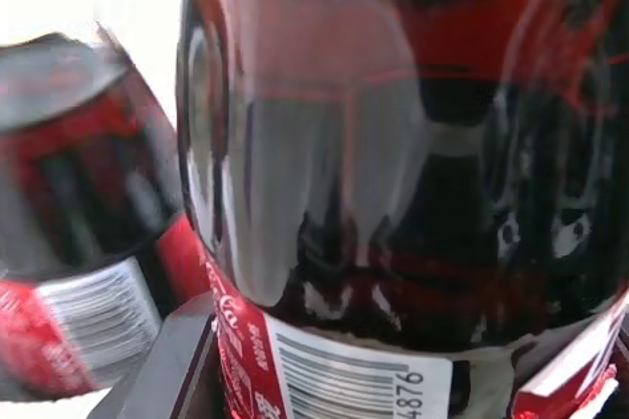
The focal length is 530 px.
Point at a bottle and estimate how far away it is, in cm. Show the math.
Position in the image: (63, 262)
Edges: (5, 44), (83, 392)
Size in the image = √((83 − 5)² + (392 − 44)²) = 357 px
True size ≈ 5.6 cm
Distance from the camera = focal length × true size ÷ size in the image = 530 × 5.6 ÷ 357 = 8.3 cm
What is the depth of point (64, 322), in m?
0.084
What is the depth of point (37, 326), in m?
0.084
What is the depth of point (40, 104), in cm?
7.3
